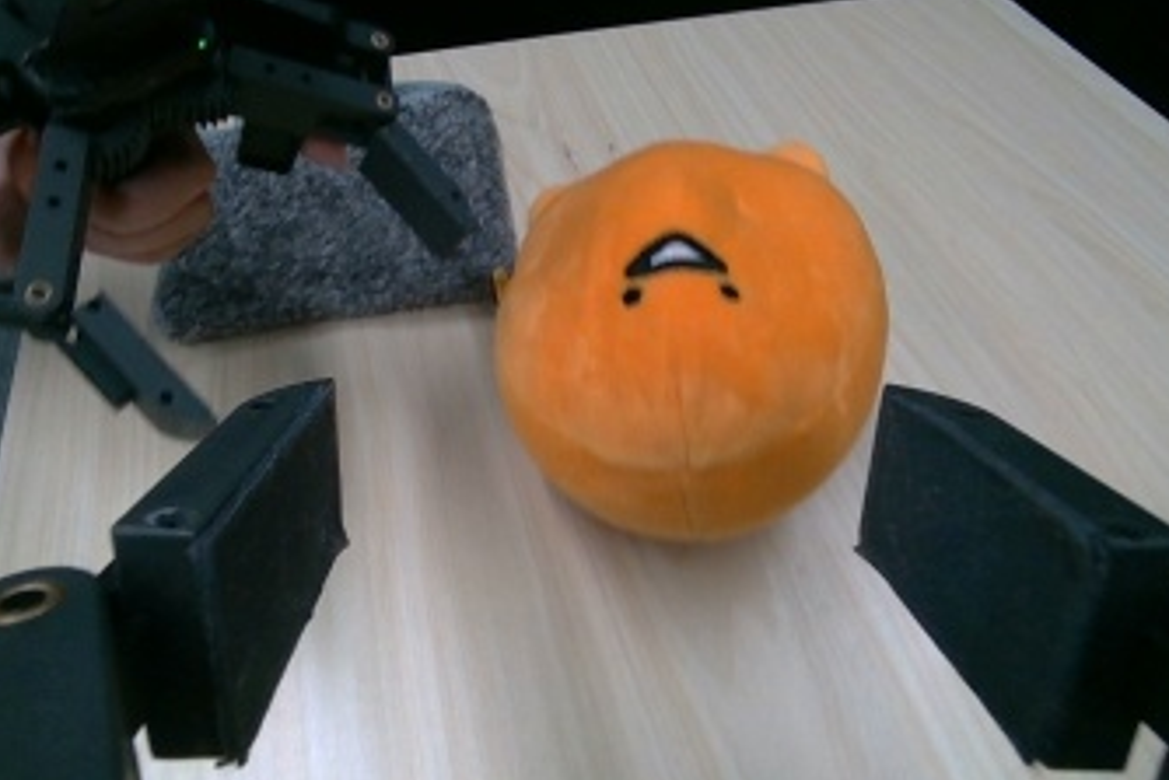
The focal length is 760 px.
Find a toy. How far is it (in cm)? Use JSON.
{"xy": [694, 341], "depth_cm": 19.3}
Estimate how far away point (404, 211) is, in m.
0.241
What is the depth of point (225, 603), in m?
0.068
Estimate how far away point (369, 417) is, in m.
0.300
